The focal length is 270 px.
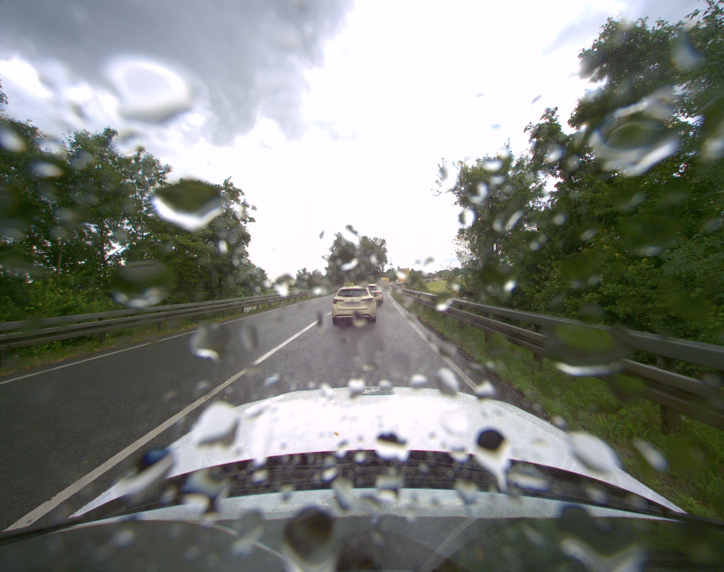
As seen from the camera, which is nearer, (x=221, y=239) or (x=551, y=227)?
(x=551, y=227)

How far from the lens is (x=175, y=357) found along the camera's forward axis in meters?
6.10

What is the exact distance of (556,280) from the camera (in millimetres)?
6606

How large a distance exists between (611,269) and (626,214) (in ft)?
5.96

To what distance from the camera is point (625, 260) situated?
6184 millimetres

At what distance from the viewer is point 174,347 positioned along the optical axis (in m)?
7.14

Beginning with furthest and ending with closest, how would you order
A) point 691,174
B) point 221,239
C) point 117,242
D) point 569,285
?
point 221,239
point 117,242
point 569,285
point 691,174

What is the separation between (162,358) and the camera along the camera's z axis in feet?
20.1

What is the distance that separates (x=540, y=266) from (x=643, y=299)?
3552 mm

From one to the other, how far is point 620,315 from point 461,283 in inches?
329

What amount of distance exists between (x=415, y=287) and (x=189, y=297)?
23.4 meters

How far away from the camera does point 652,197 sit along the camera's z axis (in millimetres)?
5186

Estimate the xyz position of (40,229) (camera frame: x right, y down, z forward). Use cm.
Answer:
(-1091, -191, 955)

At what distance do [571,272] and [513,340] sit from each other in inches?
138

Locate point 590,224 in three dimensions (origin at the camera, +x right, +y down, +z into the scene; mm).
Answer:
(5878, -1550, 6904)

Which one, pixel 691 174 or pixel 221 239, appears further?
pixel 221 239

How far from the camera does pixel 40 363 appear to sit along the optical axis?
5.80 meters

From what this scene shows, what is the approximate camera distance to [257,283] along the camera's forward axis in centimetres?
5497

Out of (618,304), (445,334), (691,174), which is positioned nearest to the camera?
(691,174)

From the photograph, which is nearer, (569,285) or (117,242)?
(569,285)

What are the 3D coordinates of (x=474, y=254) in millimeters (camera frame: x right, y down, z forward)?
(5027, -1357, 12051)

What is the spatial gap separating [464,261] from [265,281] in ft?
159

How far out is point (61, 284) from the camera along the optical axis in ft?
30.8
